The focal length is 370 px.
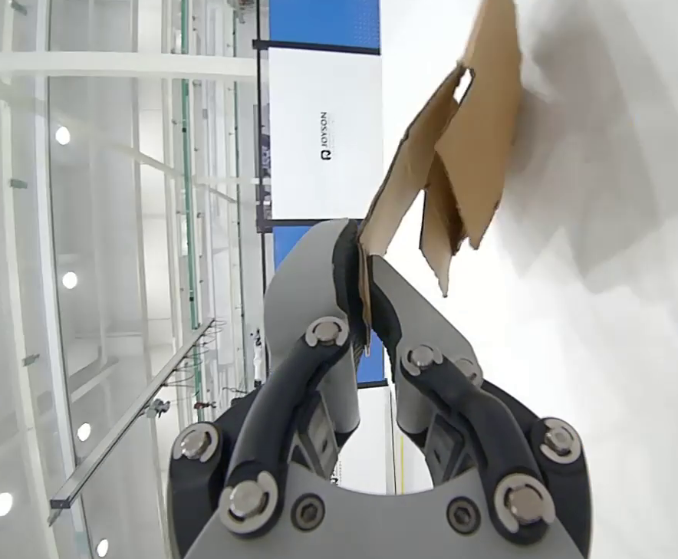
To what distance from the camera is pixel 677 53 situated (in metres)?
0.111

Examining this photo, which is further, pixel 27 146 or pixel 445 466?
pixel 27 146

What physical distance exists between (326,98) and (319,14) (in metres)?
0.720

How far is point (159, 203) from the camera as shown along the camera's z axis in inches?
212.14

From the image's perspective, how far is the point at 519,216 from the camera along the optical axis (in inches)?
9.05

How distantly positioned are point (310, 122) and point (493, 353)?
3056mm

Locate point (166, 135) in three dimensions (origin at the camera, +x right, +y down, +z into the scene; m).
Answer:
(-2.404, -2.012, 5.228)

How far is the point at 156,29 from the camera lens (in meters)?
4.545

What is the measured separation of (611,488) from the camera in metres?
0.147

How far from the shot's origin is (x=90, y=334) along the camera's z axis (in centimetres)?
464.3

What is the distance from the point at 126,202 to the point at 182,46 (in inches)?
84.48

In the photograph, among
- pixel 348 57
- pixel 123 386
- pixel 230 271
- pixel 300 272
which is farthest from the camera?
pixel 230 271

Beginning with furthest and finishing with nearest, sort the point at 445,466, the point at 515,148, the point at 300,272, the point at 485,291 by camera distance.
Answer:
1. the point at 485,291
2. the point at 515,148
3. the point at 300,272
4. the point at 445,466

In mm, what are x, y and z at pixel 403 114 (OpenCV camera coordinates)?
(93, -241, 517)

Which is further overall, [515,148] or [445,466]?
[515,148]

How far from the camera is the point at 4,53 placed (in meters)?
3.119

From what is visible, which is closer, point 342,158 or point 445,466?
point 445,466

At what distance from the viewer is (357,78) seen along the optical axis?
2.973m

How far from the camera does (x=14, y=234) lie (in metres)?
3.589

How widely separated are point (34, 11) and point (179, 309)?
149.80 inches

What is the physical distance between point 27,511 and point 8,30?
4422 millimetres

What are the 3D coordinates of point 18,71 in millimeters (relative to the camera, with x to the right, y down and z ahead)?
(-2801, -1801, 3196)

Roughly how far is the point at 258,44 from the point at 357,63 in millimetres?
800
